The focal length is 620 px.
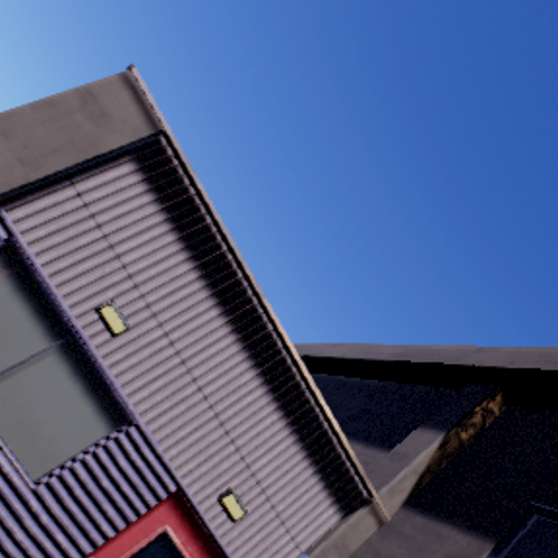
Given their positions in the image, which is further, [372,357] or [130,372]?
[372,357]

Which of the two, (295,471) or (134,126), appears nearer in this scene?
(134,126)

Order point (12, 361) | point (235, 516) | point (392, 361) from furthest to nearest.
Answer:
point (392, 361)
point (235, 516)
point (12, 361)

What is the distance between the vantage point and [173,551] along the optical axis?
32.3 ft

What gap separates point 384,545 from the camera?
10237 millimetres

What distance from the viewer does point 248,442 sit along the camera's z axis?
10289 mm

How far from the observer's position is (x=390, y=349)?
1621 centimetres

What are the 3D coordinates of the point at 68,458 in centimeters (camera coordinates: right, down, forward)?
(-281, 253, 946)

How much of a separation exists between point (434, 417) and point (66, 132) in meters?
8.30

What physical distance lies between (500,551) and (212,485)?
14.9 ft

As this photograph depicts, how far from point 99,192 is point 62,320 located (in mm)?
1902

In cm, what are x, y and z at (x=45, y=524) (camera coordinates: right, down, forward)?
(-302, 333, 917)

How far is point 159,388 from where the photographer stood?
9.86 metres

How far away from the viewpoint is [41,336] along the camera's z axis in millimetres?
9464

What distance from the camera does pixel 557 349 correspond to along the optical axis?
11024mm

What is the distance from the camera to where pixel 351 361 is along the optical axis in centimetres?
1745

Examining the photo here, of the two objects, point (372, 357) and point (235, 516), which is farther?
point (372, 357)

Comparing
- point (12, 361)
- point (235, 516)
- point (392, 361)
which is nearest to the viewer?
point (12, 361)

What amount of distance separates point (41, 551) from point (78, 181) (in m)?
5.10

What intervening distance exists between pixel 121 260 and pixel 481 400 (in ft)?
23.6

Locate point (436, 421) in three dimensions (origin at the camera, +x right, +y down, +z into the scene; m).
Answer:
(3.25, 2.90, 12.17)

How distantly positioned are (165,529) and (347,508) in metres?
3.06

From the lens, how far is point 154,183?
1007cm
